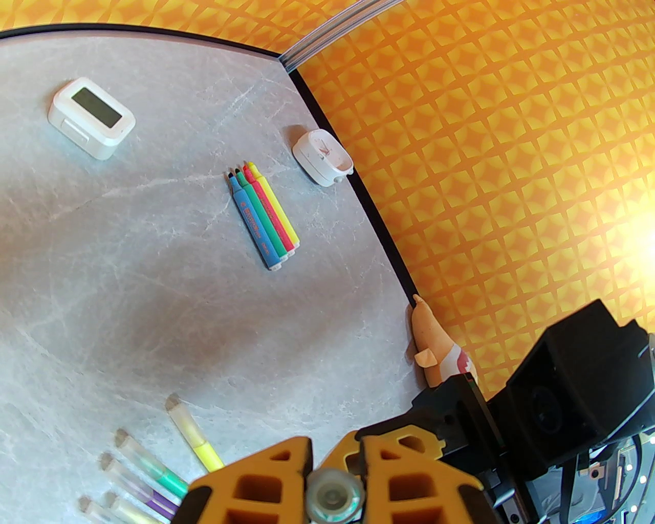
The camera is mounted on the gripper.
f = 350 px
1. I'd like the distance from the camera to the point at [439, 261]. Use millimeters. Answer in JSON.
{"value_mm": 694}
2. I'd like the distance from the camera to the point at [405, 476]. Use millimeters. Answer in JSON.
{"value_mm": 67}
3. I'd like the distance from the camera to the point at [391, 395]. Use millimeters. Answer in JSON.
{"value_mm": 495}
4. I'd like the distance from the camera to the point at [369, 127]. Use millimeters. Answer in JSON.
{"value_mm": 657}
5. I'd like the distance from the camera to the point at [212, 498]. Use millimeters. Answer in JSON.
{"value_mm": 56}
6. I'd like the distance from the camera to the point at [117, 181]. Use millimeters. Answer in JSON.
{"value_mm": 255}
